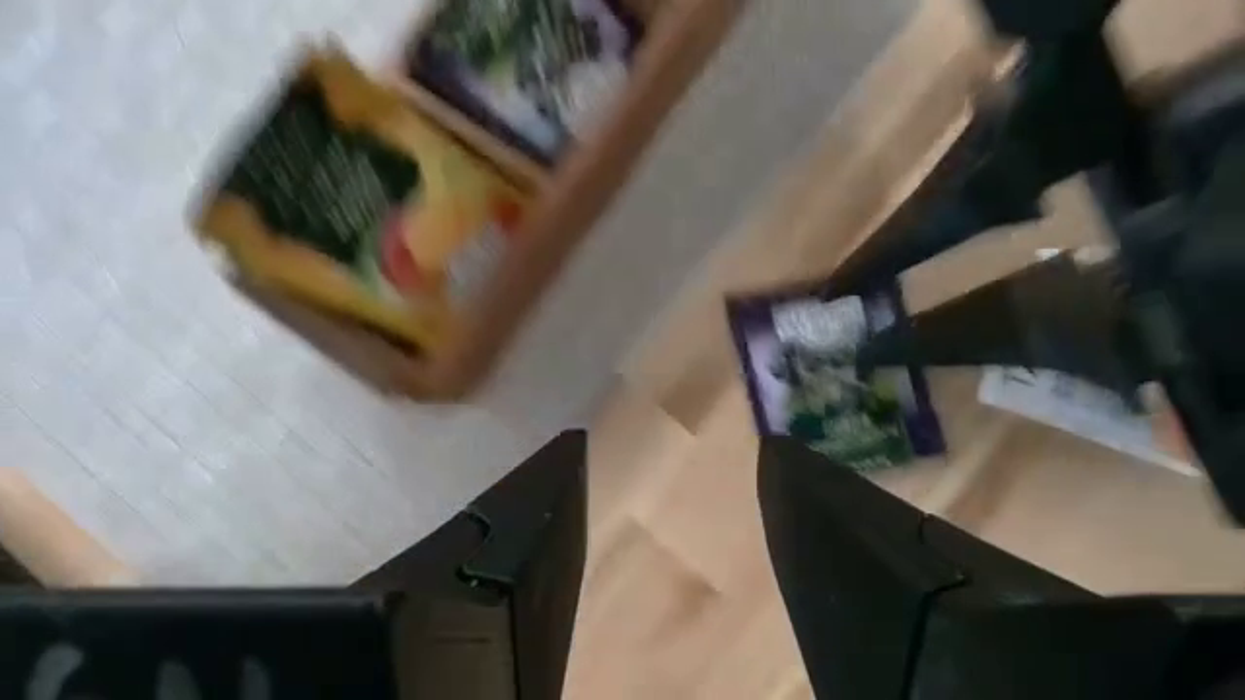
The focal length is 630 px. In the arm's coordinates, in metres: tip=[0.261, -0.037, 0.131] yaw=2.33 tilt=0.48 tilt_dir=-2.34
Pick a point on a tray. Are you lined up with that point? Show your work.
Tray: at (487, 212)
Where the gripper would land: (664, 449)
Error right in the image ≈ -0.060 m
Error up in the image ≈ 0.080 m
Image right, in the arm's axes = (cos(yaw), sin(yaw)) = (cos(2.33), sin(2.33)) = (-0.688, 0.725)
Image up, in the arm's axes = (-sin(yaw), cos(yaw)) = (-0.725, -0.688)
Move = error right × image right + error up × image up = -0.060 × (-0.688, 0.725) + 0.080 × (-0.725, -0.688) = (-0.017, -0.099) m
New position = tip + move = (0.261, -0.037) + (-0.017, -0.099) = (0.244, -0.136) m
Distance to move = √((-0.017)² + (-0.099)²) = 0.100 m
Lined up (within 0.02 m)? 0.100 ≥ 0.02, so no
